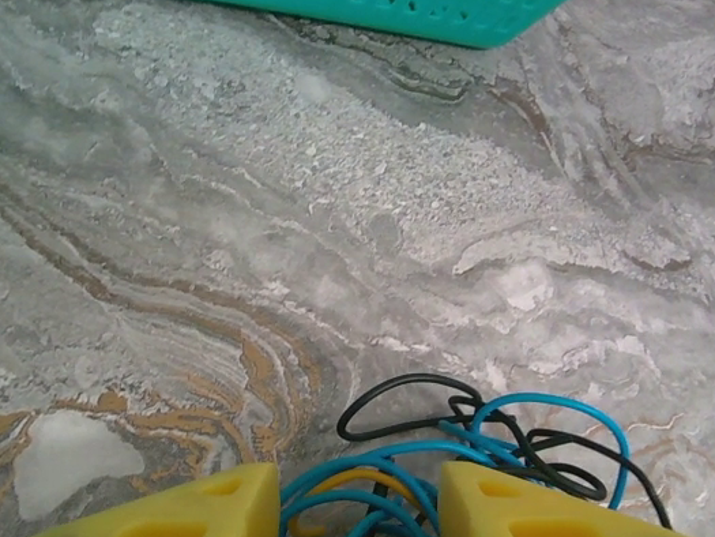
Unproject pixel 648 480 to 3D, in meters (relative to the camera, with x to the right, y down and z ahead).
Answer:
(0.084, 0.061, 0.152)

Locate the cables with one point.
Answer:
(507,434)

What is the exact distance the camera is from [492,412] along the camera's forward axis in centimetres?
13.5

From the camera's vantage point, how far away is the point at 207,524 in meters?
0.068

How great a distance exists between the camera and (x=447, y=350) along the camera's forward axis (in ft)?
0.475

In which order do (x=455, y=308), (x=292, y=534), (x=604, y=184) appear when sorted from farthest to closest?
(x=604, y=184) → (x=455, y=308) → (x=292, y=534)

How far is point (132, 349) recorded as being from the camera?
111 mm

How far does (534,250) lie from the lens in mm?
179

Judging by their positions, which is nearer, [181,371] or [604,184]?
[181,371]

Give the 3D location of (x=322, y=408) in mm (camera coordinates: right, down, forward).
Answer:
(-8, 32, 122)

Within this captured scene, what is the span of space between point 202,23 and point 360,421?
12.9cm

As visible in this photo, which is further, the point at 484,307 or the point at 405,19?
the point at 405,19

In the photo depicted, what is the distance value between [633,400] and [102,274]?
155 mm

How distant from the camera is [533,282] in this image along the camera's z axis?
17.2 cm

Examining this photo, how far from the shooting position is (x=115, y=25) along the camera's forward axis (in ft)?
0.500

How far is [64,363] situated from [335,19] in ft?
0.466

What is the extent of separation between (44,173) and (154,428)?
6.5 centimetres

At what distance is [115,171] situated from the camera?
0.427 feet
